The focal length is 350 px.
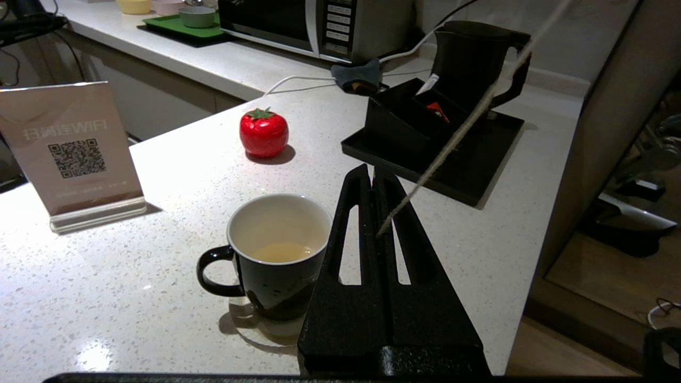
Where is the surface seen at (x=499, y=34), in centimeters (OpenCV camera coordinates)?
(28.2, -28.3, 61.0)

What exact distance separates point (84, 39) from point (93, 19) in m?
0.073

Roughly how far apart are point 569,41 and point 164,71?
44.42 inches

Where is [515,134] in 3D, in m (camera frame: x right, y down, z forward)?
(0.349, -0.120, 0.688)

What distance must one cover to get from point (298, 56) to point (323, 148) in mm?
516

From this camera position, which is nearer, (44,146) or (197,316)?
(197,316)

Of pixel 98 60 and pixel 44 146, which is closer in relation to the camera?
pixel 44 146

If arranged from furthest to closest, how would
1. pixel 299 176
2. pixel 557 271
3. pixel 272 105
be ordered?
pixel 557 271
pixel 272 105
pixel 299 176

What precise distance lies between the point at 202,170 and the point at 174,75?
0.611m

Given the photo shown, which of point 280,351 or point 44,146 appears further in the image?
point 44,146

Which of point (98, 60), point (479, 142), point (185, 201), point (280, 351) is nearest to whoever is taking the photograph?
point (280, 351)

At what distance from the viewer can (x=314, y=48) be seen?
0.897 meters

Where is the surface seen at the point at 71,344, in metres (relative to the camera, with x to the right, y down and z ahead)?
(-0.236, 0.132, 0.302)

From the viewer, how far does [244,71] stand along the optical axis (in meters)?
0.887

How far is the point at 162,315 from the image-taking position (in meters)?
0.334

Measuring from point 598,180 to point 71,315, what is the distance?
1218mm

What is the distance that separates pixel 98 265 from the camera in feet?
1.219

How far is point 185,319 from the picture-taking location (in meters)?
0.334

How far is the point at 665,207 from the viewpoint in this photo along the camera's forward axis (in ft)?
5.793

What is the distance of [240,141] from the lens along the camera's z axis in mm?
601

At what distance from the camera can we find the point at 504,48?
61.8 centimetres

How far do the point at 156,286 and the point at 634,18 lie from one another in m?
1.119

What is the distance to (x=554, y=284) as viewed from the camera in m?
1.259
